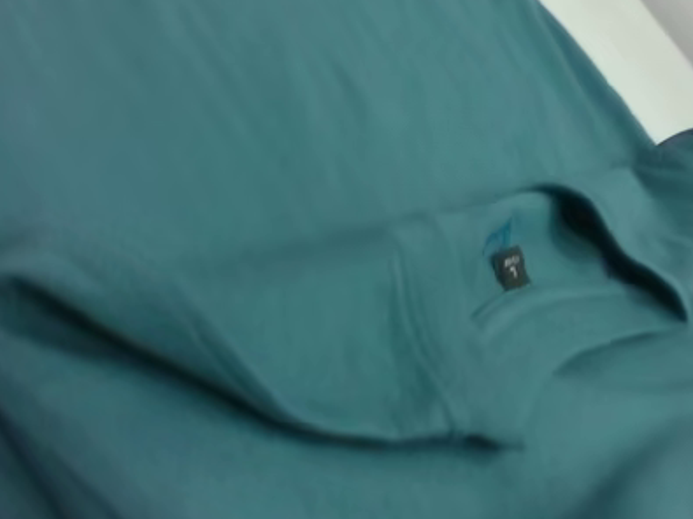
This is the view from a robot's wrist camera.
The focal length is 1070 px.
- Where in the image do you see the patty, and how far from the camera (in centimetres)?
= not in this picture
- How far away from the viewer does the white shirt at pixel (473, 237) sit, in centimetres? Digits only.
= not in frame
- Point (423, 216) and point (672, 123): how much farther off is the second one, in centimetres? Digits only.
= 36.3
